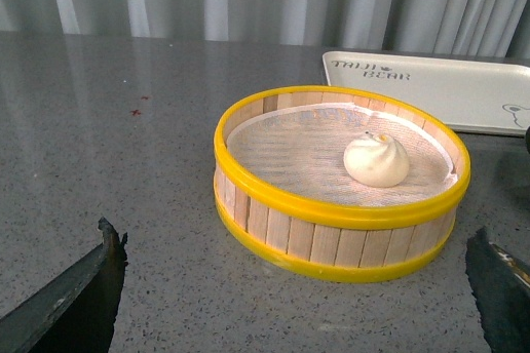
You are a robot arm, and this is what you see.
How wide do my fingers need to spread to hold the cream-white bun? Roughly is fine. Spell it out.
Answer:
Six centimetres.
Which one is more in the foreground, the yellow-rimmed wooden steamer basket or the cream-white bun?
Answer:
The yellow-rimmed wooden steamer basket.
